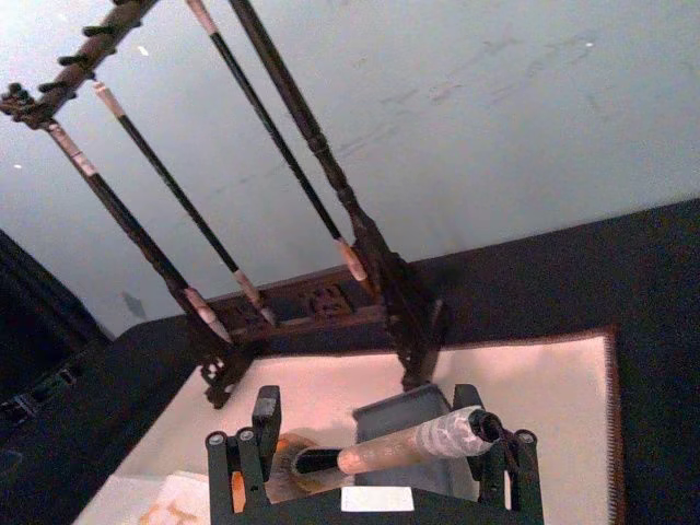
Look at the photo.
1. Pixel (x=697, y=123) or pixel (x=311, y=220): which one is nearer the camera?
Pixel (x=697, y=123).
2. Pixel (x=587, y=199) or pixel (x=95, y=434): which one is nearer the camera?
Pixel (x=587, y=199).
3. Pixel (x=504, y=55) or pixel (x=281, y=171): which one is nearer the camera?
Pixel (x=504, y=55).
4. In the actual world, pixel (x=504, y=55) is how far from pixel (x=311, y=220)? Use centimeters.
That's roughly 29.2cm.
5. depth from camera for pixel (x=541, y=167)
Use centimeters.
40.1cm from the camera.
6. How far is pixel (x=697, y=123) from pixel (x=587, y=199)? Use centimeters.
9.7cm or so.
